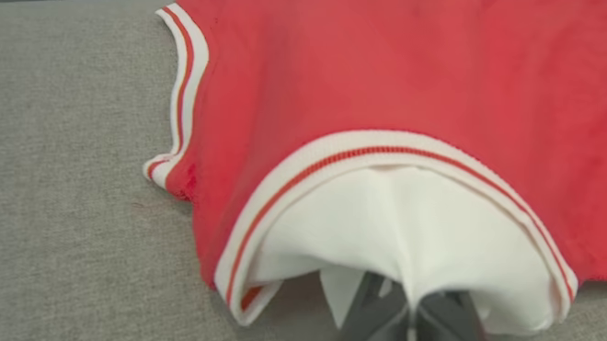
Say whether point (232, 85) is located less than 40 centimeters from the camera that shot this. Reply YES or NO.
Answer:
YES
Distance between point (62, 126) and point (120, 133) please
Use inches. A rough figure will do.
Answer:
1 inch
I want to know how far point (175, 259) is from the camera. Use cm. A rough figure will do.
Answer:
17 centimeters
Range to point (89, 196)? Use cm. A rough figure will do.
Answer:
18 centimeters
